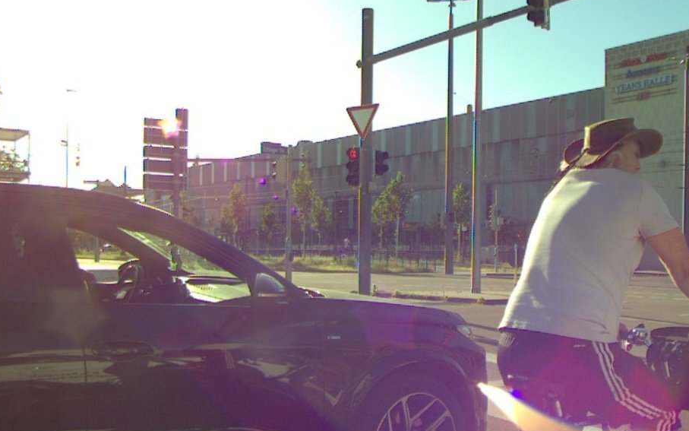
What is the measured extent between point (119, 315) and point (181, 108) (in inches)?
1178

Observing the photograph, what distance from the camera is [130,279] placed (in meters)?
4.75

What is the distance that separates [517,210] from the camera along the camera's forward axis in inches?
94.4

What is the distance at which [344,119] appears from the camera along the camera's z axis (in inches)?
650

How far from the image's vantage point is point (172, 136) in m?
32.7

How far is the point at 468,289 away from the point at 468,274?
0.25 feet

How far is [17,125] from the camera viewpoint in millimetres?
46838

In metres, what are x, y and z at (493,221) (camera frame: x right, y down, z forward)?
(0.48, 0.02, 2.43)

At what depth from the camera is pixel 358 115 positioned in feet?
53.6

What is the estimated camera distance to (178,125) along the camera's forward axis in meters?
33.2

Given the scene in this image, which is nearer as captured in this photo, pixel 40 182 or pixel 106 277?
pixel 40 182

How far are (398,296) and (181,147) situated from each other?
30.2 meters

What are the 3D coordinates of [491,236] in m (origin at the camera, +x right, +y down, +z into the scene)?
(0.47, 0.07, 2.44)

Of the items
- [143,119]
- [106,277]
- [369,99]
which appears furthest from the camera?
[143,119]

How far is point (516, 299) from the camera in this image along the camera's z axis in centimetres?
229

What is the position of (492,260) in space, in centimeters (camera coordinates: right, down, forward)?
(47, 14, 239)

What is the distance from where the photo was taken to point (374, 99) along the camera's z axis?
1620cm

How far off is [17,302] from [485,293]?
1874mm

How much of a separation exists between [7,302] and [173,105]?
31.4m

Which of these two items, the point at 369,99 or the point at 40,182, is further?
the point at 369,99

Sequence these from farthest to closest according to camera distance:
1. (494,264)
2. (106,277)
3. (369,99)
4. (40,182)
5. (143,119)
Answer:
(143,119) → (369,99) → (106,277) → (40,182) → (494,264)

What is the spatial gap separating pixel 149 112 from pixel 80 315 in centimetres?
2935
